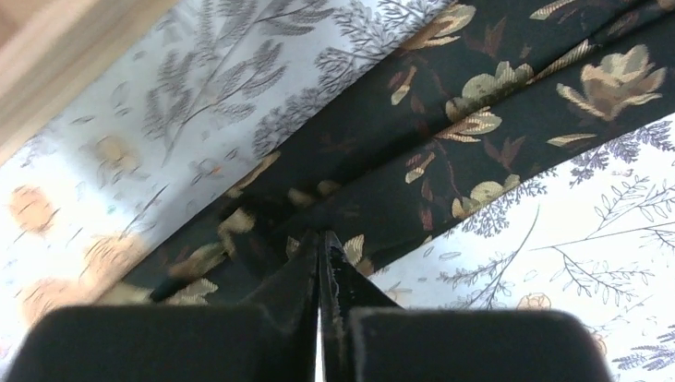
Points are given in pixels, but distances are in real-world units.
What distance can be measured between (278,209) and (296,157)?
22mm

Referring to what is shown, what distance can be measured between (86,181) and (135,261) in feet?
0.129

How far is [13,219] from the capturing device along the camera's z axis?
0.516 ft

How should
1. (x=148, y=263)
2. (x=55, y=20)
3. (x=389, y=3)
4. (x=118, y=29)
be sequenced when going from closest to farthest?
1. (x=55, y=20)
2. (x=118, y=29)
3. (x=389, y=3)
4. (x=148, y=263)

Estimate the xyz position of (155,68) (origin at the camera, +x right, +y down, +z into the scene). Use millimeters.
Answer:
(-64, -43, 137)

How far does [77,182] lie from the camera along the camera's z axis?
15.2 cm

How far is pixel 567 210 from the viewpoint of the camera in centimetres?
16.7

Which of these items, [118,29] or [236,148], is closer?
[118,29]

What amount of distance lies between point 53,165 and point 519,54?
176 millimetres

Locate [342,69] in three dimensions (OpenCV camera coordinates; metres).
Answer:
(0.001, -0.043, 0.141)

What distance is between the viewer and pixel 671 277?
0.599ft

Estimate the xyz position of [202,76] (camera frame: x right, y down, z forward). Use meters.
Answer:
(-0.048, -0.041, 0.139)

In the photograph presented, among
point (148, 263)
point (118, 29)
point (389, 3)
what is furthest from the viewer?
point (148, 263)

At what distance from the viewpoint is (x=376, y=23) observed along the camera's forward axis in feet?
0.443

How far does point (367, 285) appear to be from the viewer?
0.092 m

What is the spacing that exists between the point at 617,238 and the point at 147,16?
20.0 cm

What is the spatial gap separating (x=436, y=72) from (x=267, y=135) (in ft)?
0.211

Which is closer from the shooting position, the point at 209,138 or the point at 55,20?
the point at 55,20

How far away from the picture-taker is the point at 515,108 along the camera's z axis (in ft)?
0.463

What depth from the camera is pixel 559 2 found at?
13.1cm

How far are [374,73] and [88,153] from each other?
0.366ft

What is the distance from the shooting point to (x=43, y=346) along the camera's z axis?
31 millimetres

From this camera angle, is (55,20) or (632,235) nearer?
(55,20)
